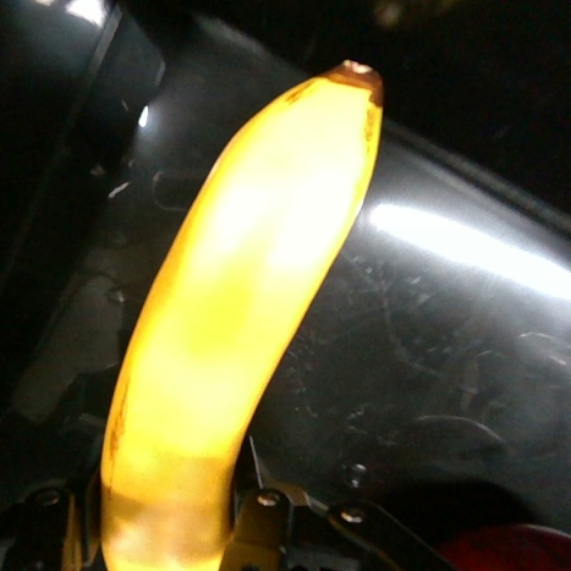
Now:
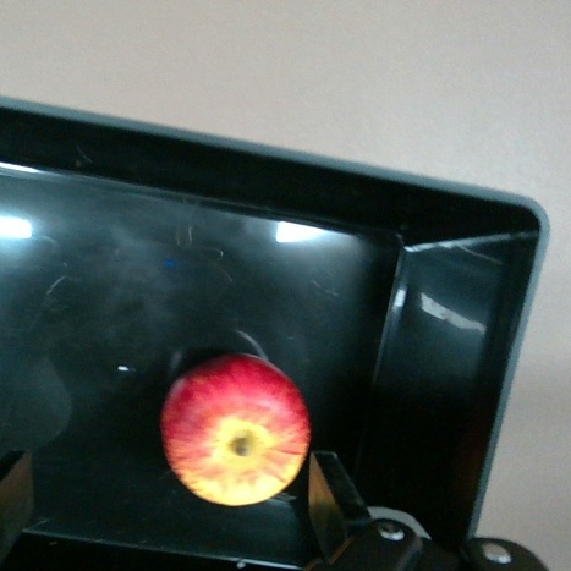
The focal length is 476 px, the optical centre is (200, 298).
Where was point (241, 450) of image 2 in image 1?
out of view
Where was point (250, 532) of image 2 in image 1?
out of view
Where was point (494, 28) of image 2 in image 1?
out of view
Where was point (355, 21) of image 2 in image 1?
out of view
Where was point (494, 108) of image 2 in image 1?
out of view
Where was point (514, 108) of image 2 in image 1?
out of view
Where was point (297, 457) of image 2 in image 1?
out of view
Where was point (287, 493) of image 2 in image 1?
out of view
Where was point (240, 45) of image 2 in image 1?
out of view
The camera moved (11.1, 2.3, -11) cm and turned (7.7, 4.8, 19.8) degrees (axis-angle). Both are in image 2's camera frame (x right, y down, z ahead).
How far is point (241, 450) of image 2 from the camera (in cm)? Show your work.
Match in image 1: out of view, so can't triangulate
Depth: about 22.3 cm
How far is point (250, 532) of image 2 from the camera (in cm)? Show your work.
Match in image 1: out of view, so can't triangulate
Depth: about 29.4 cm
